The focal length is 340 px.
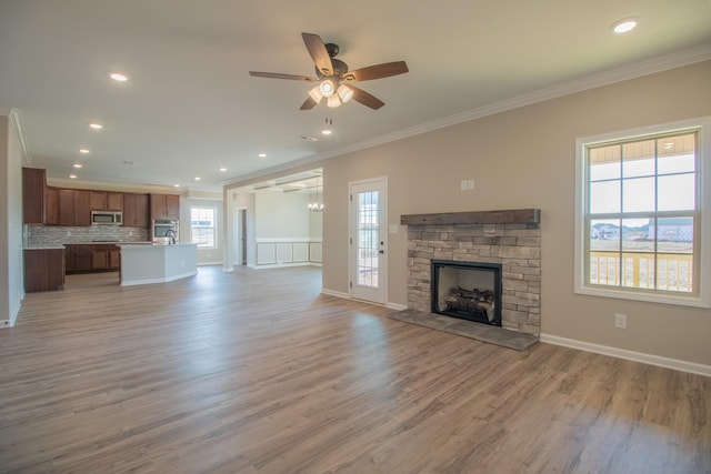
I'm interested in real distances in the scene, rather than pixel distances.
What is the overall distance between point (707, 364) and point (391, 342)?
275 cm

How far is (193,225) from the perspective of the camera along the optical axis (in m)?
12.2

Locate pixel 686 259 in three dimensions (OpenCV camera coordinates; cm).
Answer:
(300, 20, 309)

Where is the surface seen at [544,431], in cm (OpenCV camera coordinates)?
(120, 123, 215)

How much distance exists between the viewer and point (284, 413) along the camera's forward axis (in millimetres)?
2346

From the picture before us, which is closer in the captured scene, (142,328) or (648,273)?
(648,273)

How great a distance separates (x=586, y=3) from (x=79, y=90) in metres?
4.80

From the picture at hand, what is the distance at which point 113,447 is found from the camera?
77.5 inches

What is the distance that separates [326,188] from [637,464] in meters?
5.68

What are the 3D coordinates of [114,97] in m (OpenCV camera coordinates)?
(-2.76, -1.60, 3.90)

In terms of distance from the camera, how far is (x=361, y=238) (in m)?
6.00

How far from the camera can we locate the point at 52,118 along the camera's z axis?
4.65 m

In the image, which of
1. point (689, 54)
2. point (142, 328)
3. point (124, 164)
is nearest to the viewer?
point (689, 54)

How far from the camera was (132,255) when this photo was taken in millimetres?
7906

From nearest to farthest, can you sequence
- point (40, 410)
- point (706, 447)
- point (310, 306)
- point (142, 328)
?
point (706, 447) < point (40, 410) < point (142, 328) < point (310, 306)

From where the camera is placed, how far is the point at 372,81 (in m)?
3.52

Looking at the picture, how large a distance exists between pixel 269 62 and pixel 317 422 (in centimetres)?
300

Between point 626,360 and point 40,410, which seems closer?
point 40,410

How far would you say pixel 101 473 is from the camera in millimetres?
1758

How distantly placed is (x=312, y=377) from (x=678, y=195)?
3.69m

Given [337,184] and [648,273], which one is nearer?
[648,273]

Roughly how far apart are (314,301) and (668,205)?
4.86m

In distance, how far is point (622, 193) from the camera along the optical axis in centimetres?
342
